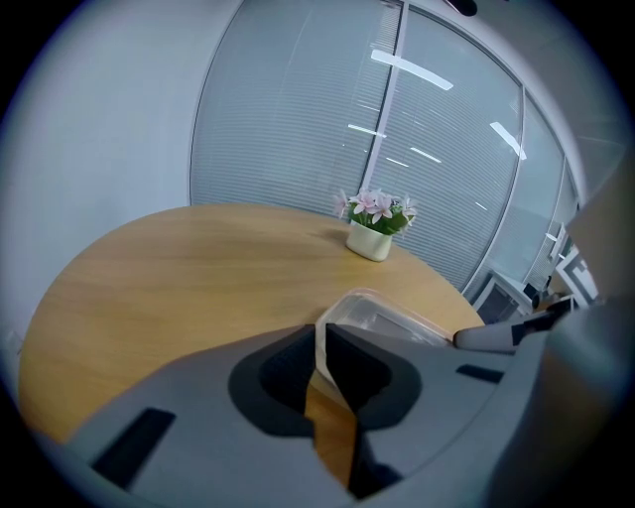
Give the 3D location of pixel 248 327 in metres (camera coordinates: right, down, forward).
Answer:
(-0.078, 0.083, 0.149)

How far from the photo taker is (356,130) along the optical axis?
0.58m

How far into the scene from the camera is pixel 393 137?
57.5 cm

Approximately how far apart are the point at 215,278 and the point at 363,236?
34.3 centimetres

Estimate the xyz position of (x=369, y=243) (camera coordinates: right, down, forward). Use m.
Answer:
(0.134, -0.027, 0.382)

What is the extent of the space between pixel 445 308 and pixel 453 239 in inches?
31.81

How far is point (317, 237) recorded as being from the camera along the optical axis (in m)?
0.44

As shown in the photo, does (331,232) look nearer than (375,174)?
Yes

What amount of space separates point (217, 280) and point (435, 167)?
1002 millimetres

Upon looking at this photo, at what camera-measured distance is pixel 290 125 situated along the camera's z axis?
0.59m

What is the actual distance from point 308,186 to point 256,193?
290 mm

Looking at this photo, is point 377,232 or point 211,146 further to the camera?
point 211,146

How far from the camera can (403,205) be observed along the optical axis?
13.55 inches

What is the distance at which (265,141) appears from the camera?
24.76 inches

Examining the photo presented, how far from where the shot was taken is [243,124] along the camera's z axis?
0.58 m

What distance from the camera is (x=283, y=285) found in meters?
0.23

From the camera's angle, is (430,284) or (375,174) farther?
(375,174)
